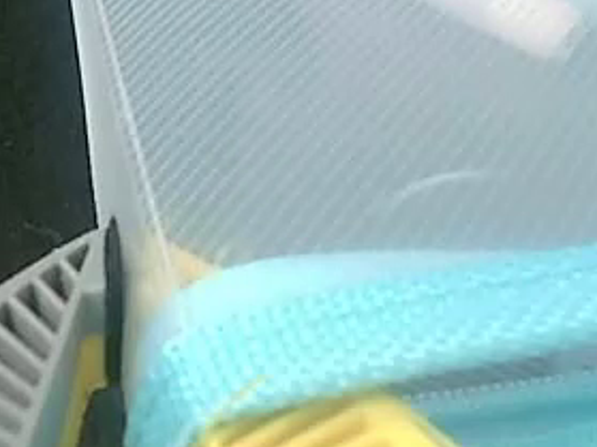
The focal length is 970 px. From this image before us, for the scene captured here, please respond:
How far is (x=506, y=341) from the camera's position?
10.7cm

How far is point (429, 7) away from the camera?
226 mm

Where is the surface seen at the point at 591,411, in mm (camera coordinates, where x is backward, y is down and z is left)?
(-127, 23, -36)

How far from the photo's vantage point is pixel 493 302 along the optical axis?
10.8cm

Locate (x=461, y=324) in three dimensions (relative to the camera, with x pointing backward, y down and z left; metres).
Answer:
(-0.106, 0.010, -0.017)

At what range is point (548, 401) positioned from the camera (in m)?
0.125

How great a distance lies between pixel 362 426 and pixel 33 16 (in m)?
0.197

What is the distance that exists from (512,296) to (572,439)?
27mm

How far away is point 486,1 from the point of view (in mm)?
228

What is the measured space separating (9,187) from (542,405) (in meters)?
0.168

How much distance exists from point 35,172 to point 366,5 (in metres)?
0.098

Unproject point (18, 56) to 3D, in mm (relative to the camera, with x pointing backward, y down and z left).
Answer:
(-257, -45, 76)

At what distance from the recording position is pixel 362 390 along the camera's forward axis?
9.9 cm

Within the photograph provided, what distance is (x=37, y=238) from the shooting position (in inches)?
9.81

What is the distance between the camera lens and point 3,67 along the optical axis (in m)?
0.256

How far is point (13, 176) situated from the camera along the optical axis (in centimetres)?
25.2
